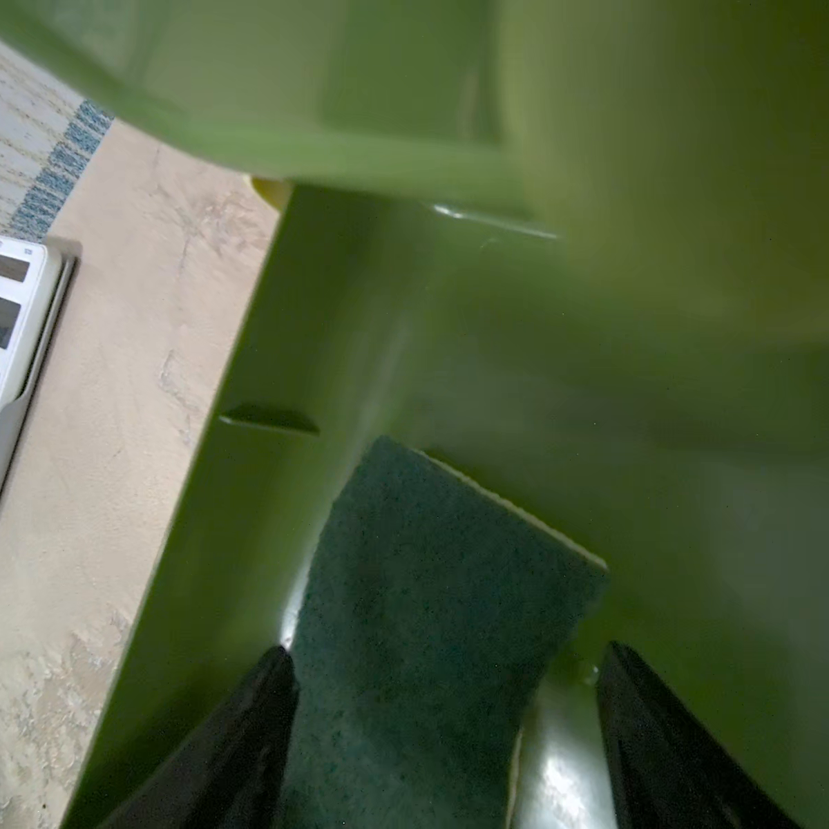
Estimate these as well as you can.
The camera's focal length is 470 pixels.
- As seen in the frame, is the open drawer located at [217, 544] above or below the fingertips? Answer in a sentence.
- In the frame, the open drawer located at [217, 544] is above the fingertips.
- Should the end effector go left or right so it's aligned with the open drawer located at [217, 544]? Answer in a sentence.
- Aligning the TCP with the open drawer located at [217, 544] requires a shift to the left.
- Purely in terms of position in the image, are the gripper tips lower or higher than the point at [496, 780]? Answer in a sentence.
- The gripper tips are higher in the image.
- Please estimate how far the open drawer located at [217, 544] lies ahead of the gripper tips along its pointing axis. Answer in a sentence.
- Along the gripper's pointing direction, the open drawer located at [217, 544] lies ahead of the fingertips by 39 millimetres.
